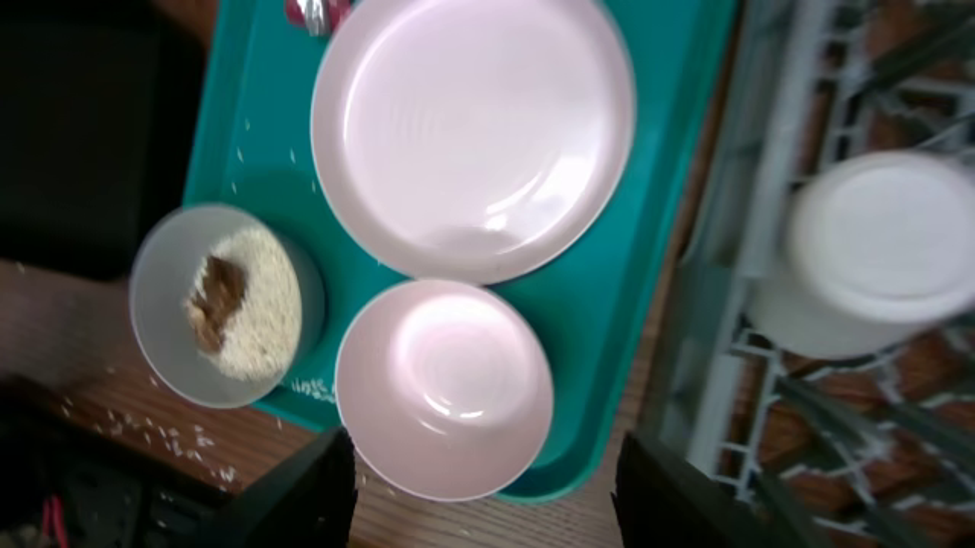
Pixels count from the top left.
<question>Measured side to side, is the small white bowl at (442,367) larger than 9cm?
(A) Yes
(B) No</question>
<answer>A</answer>
